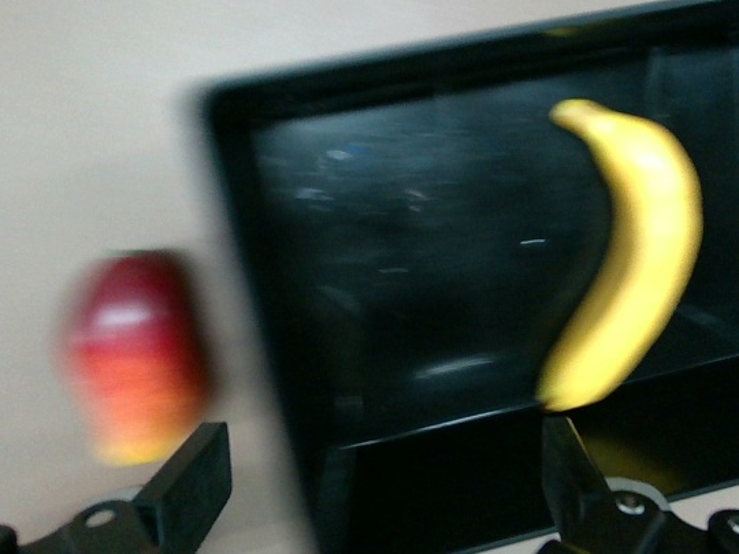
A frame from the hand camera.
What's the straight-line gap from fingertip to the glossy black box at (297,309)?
About 17.2cm.

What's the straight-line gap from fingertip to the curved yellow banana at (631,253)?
About 20.1cm.

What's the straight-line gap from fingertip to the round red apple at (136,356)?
About 16.8cm.

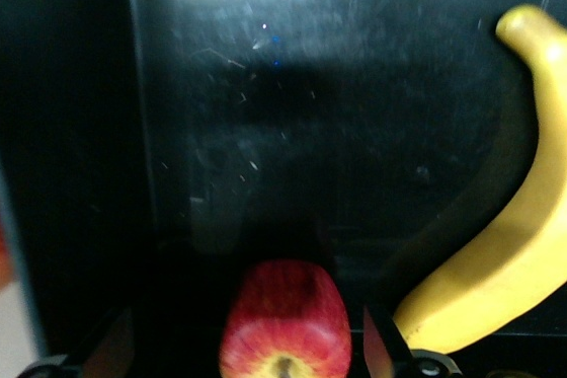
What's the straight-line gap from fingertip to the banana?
About 13.7cm.

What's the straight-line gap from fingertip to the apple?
About 2.7cm.

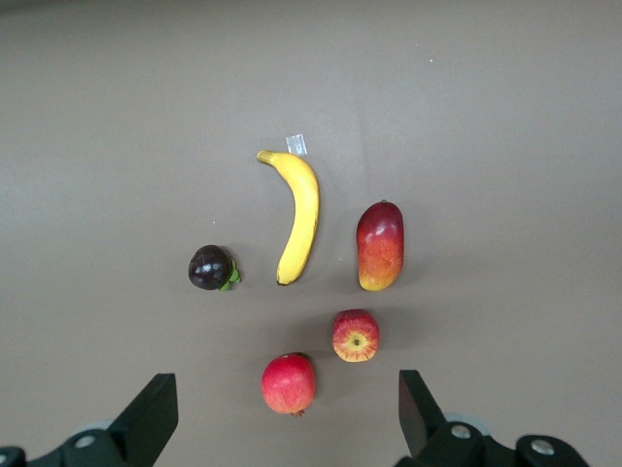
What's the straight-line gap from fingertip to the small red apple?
About 34.2cm.

